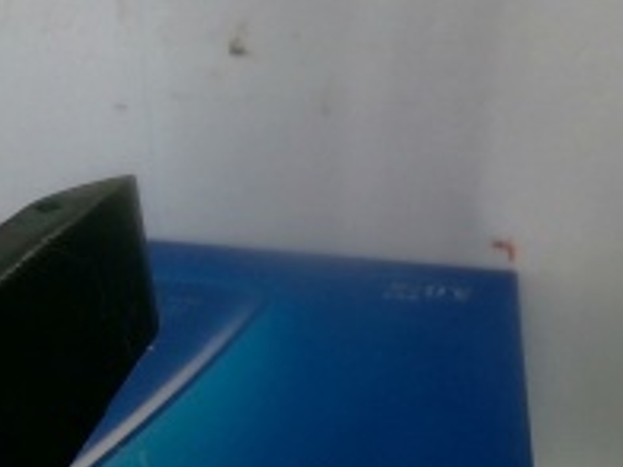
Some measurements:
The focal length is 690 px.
closer to camera: the point at (39, 87) or the blue box at (351, 417)?
Answer: blue box at (351, 417)
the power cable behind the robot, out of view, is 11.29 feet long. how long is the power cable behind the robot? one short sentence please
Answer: the power cable is 11.29 feet long.
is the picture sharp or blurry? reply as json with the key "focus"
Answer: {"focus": "blurry"}
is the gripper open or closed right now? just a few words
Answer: can't tell from this view
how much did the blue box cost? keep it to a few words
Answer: can't tell from the photo
How far into the scene is the point at (557, 160), counting from the camera (cm)? Leave out the unit.
Answer: 26.3
Estimate the camera's range to the point at (602, 338). (in cm) Leave out the unit.
Answer: 28.4
Determine the distance from the point at (557, 160) to the blue box at (351, 417). (in cm) Leave out the unit.
Answer: 13.6
